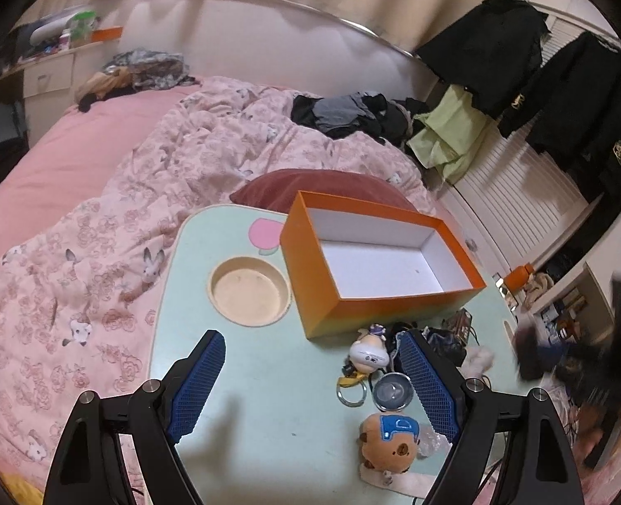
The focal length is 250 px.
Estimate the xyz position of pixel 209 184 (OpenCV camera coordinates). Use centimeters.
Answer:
(-21.0, -14.3, 49.1)

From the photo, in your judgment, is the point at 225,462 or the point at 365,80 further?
the point at 365,80

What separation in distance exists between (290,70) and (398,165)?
84.1 centimetres

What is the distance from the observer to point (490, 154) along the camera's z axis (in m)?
0.899

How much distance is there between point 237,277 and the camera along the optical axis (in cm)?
24.6

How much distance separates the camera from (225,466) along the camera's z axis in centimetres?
12.0

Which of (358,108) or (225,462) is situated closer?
(225,462)

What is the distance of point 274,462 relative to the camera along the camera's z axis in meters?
0.134

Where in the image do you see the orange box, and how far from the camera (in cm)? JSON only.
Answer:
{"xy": [379, 247], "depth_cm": 34.6}

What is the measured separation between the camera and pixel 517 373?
283 millimetres

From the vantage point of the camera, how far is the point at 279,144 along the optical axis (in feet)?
2.198

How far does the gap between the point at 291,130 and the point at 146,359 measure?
0.690 metres

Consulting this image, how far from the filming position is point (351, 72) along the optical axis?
1.145 metres

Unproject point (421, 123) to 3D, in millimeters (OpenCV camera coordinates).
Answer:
(571, -678, 1110)

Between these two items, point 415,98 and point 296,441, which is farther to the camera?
point 415,98

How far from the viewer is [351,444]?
0.159 metres

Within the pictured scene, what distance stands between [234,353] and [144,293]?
0.244m

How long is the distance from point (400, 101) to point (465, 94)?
433mm
